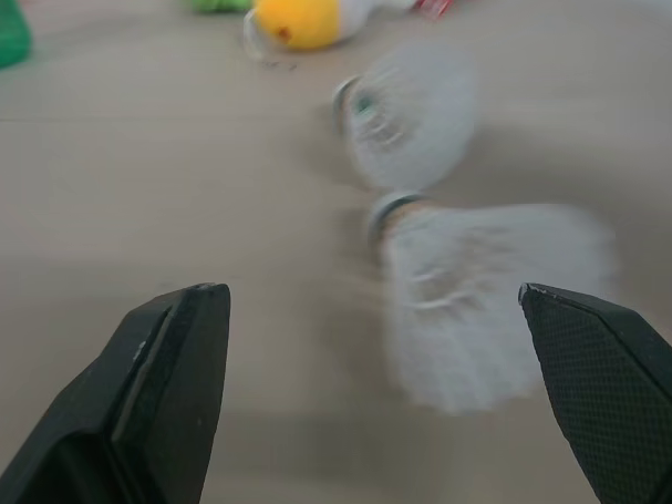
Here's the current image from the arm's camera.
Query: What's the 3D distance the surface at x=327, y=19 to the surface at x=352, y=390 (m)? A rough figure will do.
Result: That's roughly 0.28 m.
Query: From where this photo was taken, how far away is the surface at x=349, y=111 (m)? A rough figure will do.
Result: Depth: 0.19 m.
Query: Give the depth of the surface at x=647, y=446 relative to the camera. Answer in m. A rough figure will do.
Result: 0.06 m.
